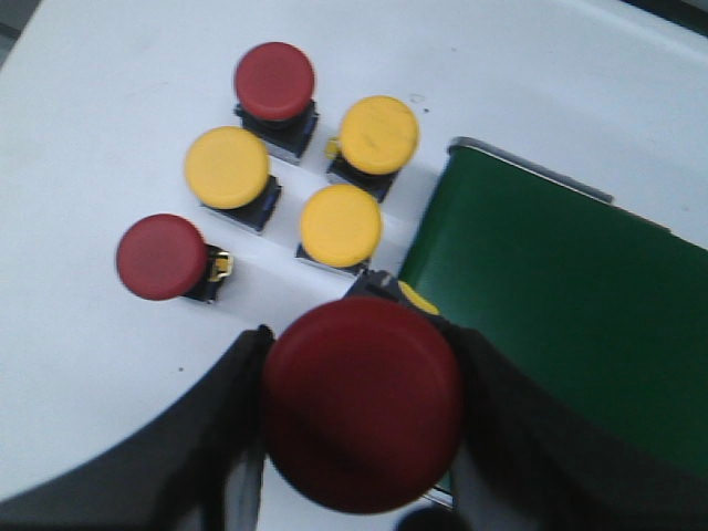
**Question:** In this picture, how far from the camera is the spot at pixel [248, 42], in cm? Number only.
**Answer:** 33.5

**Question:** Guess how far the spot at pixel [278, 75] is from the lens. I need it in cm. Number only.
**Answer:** 25.3

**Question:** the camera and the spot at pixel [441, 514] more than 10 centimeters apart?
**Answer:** Yep.

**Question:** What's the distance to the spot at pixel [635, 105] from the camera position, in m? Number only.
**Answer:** 0.348

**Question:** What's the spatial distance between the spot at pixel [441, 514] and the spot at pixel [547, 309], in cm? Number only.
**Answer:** 13.2

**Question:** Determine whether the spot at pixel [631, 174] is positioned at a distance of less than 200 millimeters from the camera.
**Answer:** Nope.

